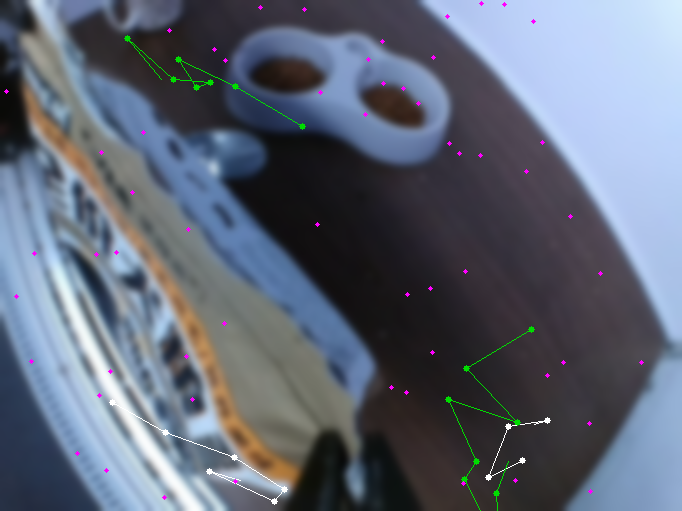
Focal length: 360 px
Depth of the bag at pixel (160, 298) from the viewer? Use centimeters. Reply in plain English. I'd say 13.0 centimeters.
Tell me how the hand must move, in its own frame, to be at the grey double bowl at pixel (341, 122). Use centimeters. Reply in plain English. Looks like 0.9 centimeters to the left, 6.3 centimeters up and 38.8 centimeters forward.
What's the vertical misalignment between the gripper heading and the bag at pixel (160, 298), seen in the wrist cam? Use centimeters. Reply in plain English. Should be 1.8 centimeters up.
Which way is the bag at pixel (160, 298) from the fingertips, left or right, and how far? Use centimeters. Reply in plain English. Maybe 7.6 centimeters to the left.
